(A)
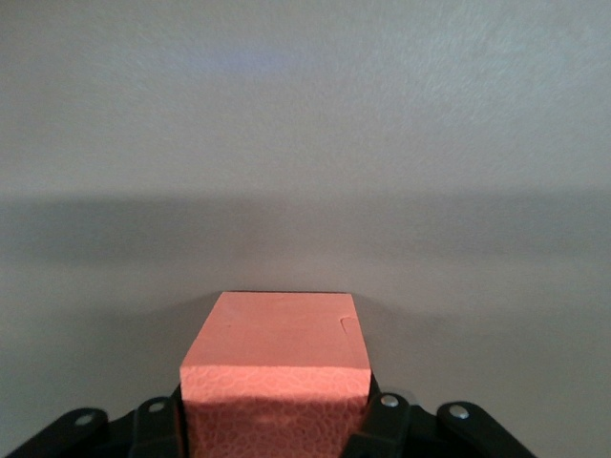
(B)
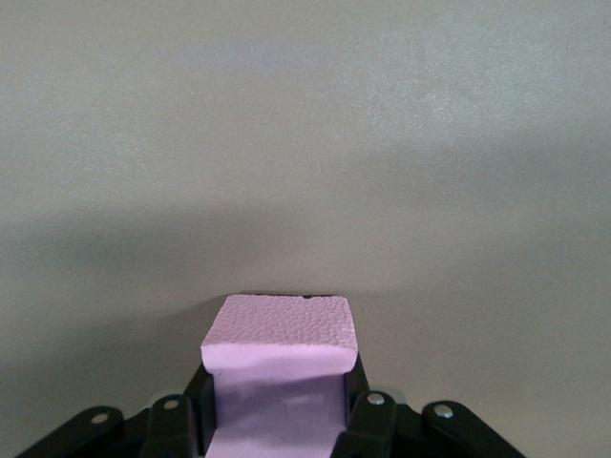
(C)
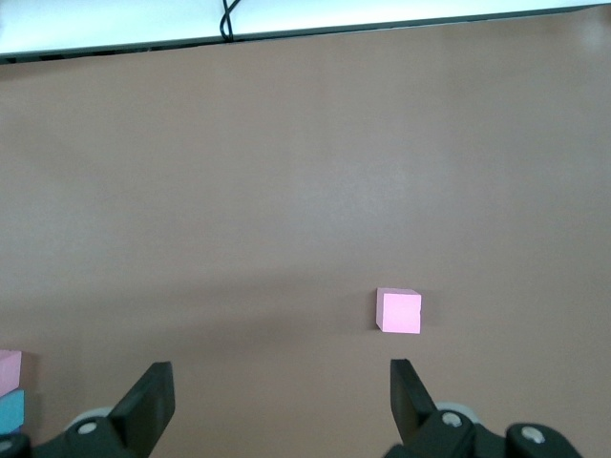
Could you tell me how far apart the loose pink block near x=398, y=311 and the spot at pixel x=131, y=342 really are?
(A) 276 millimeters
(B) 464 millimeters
(B) 464 millimeters
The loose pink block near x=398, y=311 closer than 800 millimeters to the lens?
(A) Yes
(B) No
(A) Yes
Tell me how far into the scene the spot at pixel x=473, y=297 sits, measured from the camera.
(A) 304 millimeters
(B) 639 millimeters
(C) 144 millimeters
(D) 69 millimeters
(B) 639 millimeters
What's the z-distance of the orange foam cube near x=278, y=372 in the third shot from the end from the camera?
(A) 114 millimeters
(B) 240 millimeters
(A) 114 millimeters
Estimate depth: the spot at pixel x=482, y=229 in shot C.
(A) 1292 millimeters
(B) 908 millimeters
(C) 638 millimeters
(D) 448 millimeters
(C) 638 millimeters
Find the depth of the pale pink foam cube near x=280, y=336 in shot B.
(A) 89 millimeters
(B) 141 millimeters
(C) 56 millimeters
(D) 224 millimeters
(B) 141 millimeters
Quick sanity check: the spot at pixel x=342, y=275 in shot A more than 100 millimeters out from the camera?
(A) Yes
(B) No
(A) Yes
